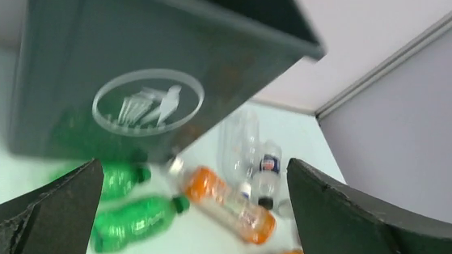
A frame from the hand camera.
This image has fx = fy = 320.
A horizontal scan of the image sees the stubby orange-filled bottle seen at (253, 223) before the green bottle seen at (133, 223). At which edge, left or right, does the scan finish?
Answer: left
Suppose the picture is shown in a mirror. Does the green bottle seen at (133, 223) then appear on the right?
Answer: yes
